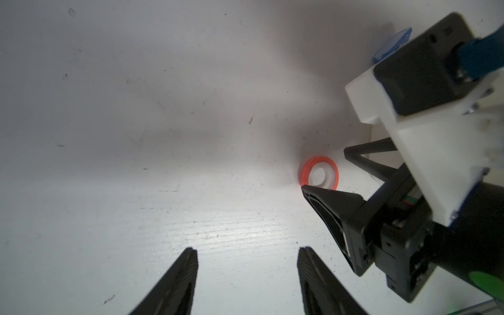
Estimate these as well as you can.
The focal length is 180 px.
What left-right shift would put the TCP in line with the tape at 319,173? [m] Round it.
The left/right displacement of the tape at 319,173 relative to the tool tip is 0.09 metres to the right.
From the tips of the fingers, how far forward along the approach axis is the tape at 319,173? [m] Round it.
The approach-axis offset between the TCP and the tape at 319,173 is 0.12 metres.
